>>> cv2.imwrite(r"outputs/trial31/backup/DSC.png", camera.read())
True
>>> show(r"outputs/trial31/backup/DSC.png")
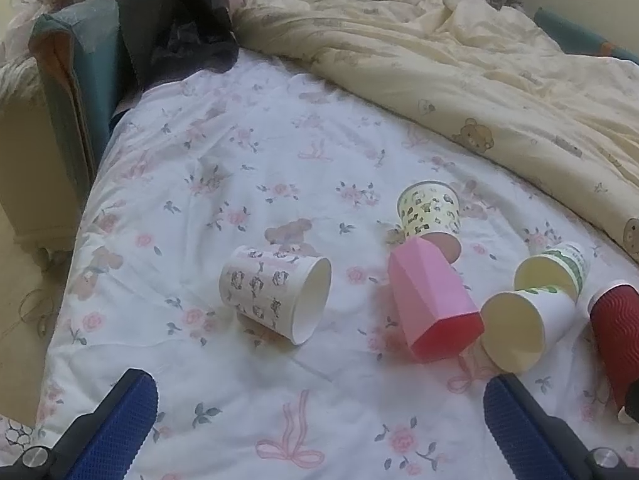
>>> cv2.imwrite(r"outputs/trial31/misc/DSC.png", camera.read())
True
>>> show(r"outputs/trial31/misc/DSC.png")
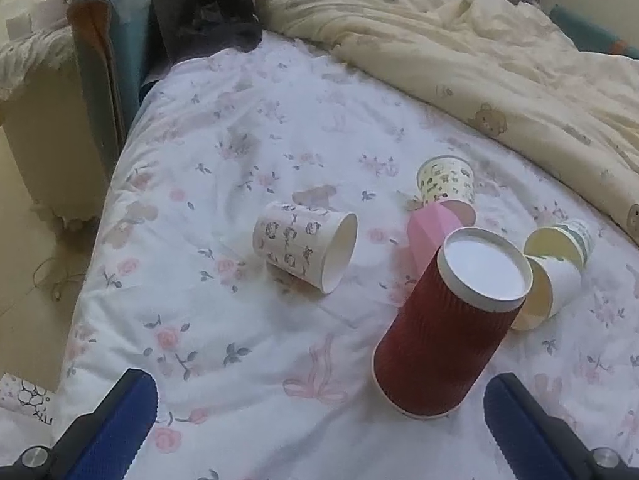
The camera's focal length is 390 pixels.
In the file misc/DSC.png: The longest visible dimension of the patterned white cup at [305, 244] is 9.2 centimeters.
